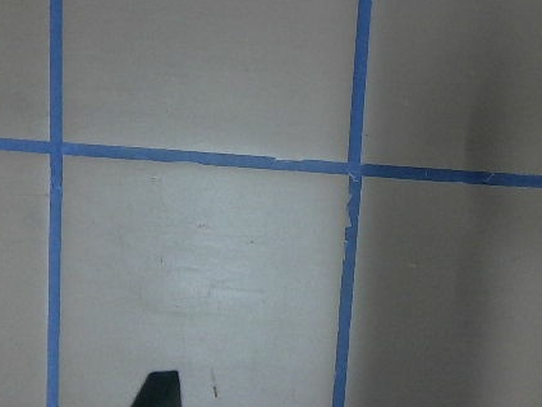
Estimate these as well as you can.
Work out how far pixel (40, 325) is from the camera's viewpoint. Pixel (40, 325) sits about 51.6 cm away.
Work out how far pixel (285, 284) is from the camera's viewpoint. I'd estimate 48.4 cm.
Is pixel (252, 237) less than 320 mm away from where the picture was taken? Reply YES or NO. NO
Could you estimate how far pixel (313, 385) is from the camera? 49.7 cm.
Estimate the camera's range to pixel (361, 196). 46.3 cm from the camera.
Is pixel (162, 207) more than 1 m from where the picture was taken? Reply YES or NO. NO
